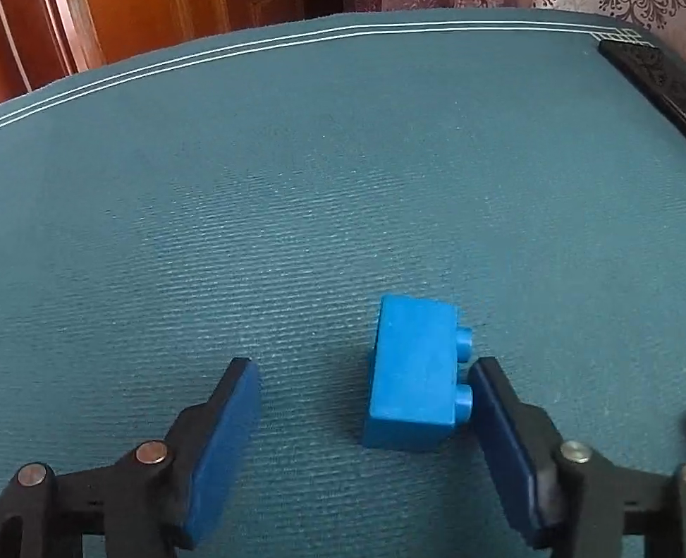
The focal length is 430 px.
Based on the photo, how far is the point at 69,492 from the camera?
68 mm

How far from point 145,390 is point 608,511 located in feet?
0.424

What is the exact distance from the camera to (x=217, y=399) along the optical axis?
0.313ft

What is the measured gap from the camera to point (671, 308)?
0.427 feet

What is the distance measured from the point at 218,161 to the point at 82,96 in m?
0.167

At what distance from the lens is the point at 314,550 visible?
97 millimetres

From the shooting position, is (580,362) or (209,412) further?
(580,362)

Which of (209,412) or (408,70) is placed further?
(408,70)

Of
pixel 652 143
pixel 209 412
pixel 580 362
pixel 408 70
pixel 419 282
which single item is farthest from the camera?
pixel 408 70

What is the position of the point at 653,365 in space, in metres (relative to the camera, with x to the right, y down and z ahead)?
(0.105, 0.031, 0.119)

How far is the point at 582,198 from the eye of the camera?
167mm

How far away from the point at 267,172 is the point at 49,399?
0.427 feet

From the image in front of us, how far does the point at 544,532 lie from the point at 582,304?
0.096 m

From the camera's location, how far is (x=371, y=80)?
232mm

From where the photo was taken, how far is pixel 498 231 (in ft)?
0.519

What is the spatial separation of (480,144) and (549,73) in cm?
10.8

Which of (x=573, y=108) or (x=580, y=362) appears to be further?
(x=573, y=108)

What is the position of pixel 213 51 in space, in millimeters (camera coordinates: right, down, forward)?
(-97, -164, 275)

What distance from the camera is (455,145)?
191 millimetres

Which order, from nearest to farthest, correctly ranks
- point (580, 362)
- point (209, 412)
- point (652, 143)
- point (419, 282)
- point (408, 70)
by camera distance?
1. point (209, 412)
2. point (580, 362)
3. point (419, 282)
4. point (652, 143)
5. point (408, 70)

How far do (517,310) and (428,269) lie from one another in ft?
0.111

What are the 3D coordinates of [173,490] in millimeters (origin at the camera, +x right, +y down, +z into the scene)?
(-32, 40, 70)

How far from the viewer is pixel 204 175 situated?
18.7 centimetres
